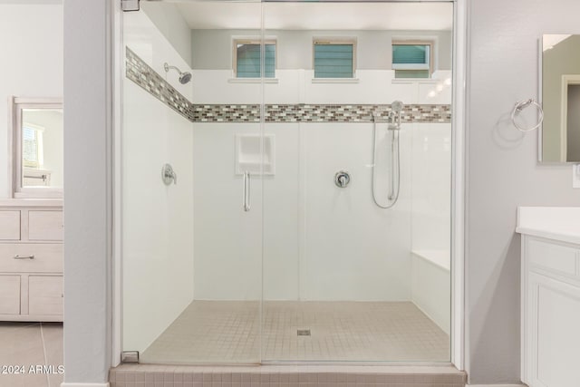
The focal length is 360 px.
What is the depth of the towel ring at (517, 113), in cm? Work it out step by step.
Opposite edges: (526, 99), (526, 132)
Physical span ≈ 16.1 cm
Span in the image = 132 - 99 = 33 px
Depth = focal length · physical span / span in the image = 360 · 16.1 / 33 = 175.6 cm
